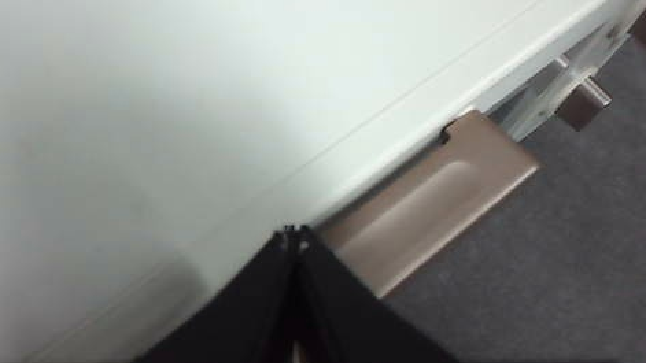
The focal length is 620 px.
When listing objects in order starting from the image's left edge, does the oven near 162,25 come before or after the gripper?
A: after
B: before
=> B
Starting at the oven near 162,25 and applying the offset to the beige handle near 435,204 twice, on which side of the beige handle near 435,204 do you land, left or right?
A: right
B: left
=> A
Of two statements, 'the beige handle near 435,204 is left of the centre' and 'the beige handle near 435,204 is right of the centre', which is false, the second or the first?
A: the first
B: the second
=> A
